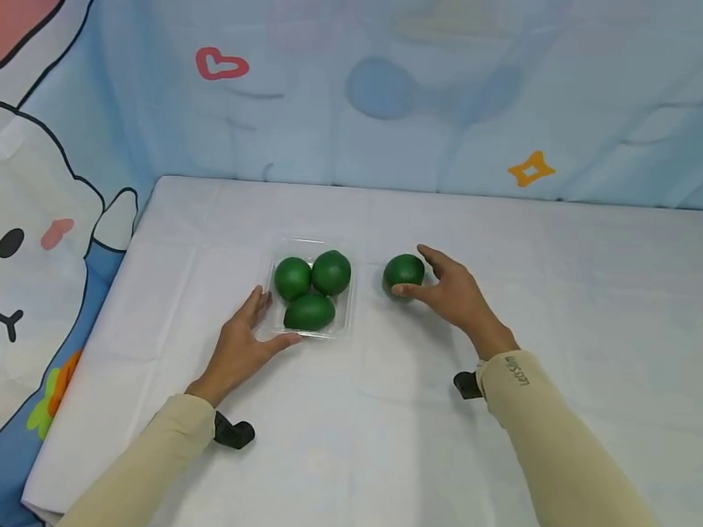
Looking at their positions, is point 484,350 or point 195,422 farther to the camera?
point 484,350

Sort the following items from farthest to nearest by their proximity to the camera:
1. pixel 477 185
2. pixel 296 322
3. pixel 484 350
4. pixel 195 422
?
pixel 477 185 → pixel 296 322 → pixel 484 350 → pixel 195 422

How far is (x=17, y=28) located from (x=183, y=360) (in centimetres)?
47.4

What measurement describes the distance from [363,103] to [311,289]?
0.302m

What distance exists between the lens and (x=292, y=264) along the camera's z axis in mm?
651

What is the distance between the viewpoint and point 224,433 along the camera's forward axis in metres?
0.490

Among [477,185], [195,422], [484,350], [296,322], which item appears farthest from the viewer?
[477,185]

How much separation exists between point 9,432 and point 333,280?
1.445ft

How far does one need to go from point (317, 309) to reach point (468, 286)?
200mm

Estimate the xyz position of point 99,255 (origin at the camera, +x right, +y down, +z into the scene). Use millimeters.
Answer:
(-377, -12, 603)

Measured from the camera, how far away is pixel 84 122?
491mm

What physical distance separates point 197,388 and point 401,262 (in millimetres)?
348

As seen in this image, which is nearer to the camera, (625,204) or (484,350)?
(484,350)

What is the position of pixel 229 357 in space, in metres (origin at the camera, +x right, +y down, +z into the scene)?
(-0.145, 0.126, 0.515)

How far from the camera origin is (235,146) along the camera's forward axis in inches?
27.96

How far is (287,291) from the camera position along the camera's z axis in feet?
2.093

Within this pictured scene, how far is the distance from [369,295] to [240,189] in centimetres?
32.6

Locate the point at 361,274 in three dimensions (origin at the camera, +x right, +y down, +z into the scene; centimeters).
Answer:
(1.3, 1.8, 70.0)

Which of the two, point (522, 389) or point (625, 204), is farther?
point (625, 204)

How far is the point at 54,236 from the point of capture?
0.494m

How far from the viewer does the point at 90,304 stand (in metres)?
0.579

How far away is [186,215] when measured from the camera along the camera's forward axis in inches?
29.06

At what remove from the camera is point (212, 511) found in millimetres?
500
